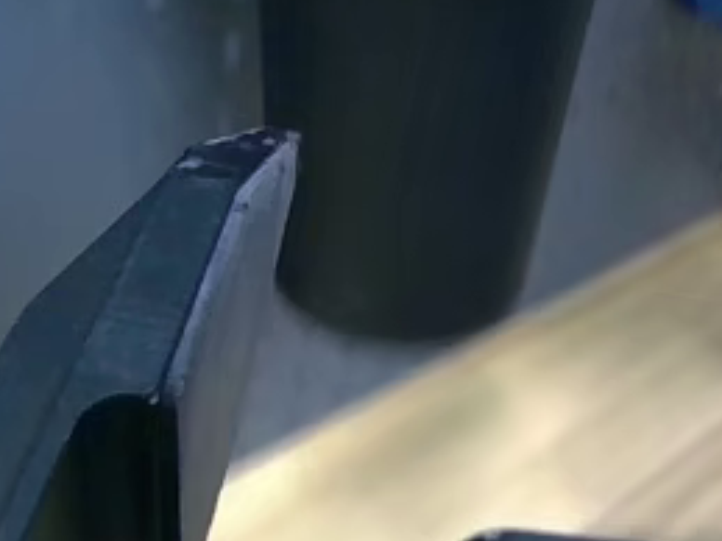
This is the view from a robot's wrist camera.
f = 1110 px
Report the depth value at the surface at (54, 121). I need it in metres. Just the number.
0.273
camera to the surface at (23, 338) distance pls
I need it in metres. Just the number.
0.089
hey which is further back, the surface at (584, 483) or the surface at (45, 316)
surface at (584, 483)
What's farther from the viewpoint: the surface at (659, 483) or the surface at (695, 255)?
surface at (695, 255)
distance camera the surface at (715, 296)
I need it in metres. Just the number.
0.579
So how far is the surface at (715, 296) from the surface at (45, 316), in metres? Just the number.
0.533
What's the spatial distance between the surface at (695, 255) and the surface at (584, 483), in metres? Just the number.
0.177
